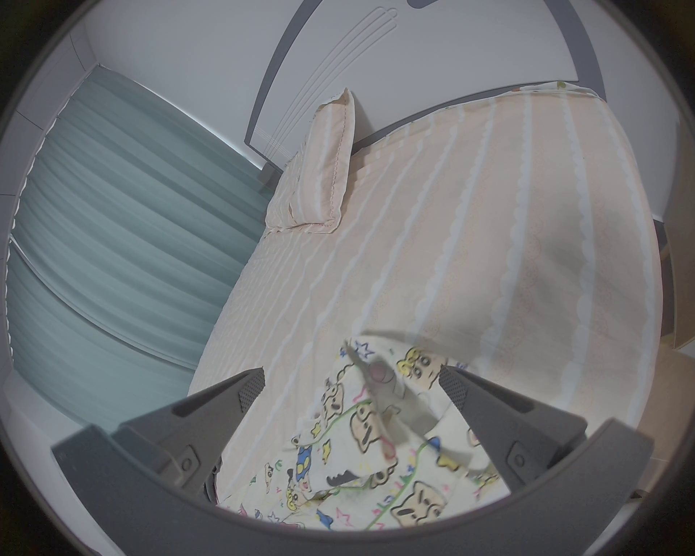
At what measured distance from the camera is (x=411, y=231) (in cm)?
26.6

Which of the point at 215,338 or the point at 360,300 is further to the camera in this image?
the point at 215,338

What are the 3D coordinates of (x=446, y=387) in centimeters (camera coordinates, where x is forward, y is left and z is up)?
(8.4, -5.3, -5.8)

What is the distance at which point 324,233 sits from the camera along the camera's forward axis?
0.465 m

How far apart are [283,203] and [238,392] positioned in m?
0.688

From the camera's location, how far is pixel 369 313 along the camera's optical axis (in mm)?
251

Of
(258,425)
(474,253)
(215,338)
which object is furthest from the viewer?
(215,338)

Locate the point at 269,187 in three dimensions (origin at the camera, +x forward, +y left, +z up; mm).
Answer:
(1343, 619, 729)

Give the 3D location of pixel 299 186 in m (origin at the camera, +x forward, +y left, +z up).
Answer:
(0.499, 0.137, 0.266)

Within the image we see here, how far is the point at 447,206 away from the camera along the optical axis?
0.782ft

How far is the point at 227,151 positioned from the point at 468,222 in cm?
171.7

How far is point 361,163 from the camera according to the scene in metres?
0.518

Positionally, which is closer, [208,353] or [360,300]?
[360,300]

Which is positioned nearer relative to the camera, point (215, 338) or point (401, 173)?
point (401, 173)

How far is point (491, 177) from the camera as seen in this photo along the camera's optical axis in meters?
0.201

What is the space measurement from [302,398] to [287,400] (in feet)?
0.138

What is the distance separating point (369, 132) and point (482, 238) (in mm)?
564

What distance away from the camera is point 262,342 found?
43.5 centimetres

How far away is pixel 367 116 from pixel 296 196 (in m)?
0.340

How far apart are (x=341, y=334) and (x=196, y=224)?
1484 mm

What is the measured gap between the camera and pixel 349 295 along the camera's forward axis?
0.294 metres

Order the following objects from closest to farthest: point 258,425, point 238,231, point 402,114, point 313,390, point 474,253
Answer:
point 474,253 → point 313,390 → point 258,425 → point 402,114 → point 238,231

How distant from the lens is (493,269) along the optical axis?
0.528 feet
